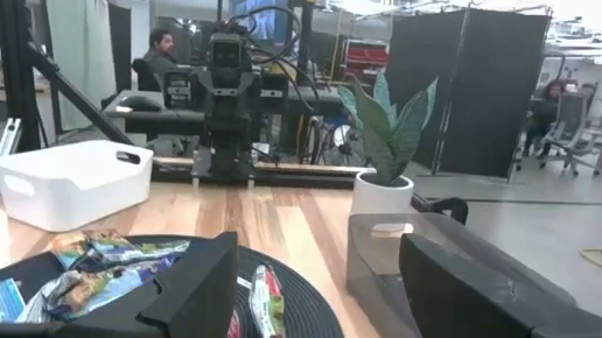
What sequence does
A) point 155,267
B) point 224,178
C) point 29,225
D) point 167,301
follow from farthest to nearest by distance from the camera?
point 224,178, point 29,225, point 155,267, point 167,301

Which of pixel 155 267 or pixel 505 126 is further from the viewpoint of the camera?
pixel 505 126

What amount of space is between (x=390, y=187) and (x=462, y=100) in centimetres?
363.1

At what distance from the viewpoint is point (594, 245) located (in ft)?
9.247

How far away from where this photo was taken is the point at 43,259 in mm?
423

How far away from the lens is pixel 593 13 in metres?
4.401

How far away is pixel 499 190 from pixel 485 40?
1.480m

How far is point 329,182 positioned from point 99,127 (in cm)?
45.6

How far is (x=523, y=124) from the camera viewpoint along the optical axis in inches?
154.59

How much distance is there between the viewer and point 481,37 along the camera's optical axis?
12.317 feet

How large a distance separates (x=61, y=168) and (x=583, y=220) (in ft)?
12.760

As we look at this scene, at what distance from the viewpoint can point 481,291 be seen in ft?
0.232

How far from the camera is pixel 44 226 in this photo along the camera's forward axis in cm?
49.3

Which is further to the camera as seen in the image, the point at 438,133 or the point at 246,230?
the point at 438,133

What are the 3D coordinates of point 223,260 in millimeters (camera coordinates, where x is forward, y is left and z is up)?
(85, 18, -21)

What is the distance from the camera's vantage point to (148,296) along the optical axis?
0.215ft

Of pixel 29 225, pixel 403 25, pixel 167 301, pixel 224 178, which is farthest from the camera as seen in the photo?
pixel 403 25

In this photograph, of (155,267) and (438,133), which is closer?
(155,267)

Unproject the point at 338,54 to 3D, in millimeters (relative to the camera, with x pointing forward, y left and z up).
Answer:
(4328, -420, 1286)

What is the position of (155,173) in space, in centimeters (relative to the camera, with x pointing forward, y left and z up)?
(73.3, 28.5, -0.8)

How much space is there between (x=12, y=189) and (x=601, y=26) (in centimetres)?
570.3

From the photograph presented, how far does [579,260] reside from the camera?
100.78 inches

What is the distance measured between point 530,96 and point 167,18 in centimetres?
379.3
